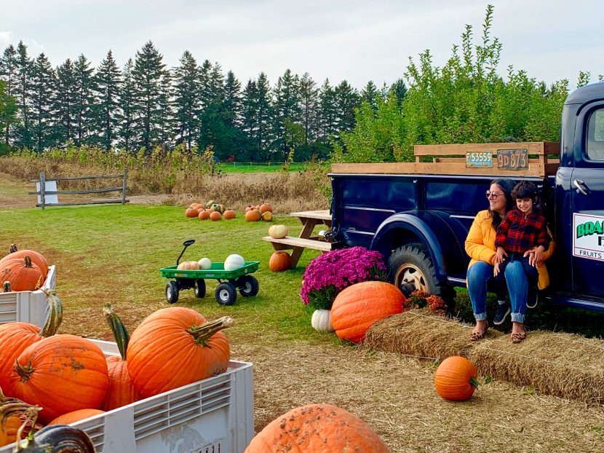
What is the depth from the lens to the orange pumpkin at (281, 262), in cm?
1002.3
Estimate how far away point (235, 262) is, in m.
8.023
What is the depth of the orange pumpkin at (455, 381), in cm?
465.2
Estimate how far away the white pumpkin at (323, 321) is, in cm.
653.9
